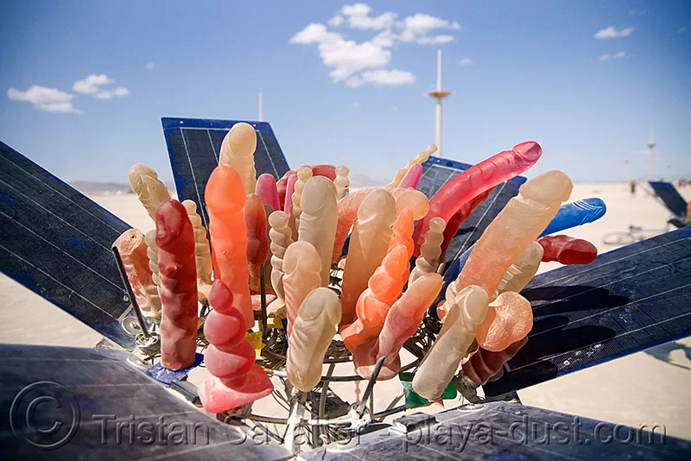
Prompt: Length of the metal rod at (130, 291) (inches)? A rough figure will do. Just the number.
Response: 4

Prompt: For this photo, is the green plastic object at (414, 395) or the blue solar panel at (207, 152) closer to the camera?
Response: green plastic object

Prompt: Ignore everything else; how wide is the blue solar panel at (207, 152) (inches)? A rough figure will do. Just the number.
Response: 8

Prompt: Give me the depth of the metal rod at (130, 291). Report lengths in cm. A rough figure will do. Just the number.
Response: 71

